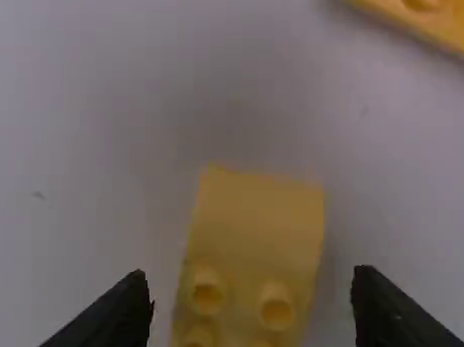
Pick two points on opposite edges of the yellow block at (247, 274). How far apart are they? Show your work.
Physical span ≈ 3.1 cm
Edges: (182, 262), (314, 288)
Span in the image = √((314 − 182)² + (288 − 262)²) = 135 px
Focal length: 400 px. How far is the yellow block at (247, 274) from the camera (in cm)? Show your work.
Depth = focal length × physical span ÷ span in the image = 400 × 3.1 ÷ 135 = 9.2 cm
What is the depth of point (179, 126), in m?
0.105
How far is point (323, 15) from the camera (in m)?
0.097
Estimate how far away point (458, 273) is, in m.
0.111
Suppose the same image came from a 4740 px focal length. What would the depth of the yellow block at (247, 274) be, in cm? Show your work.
Depth = focal length × physical span ÷ span in the image = 4740 × 3.1 ÷ 135 = 108.8 cm
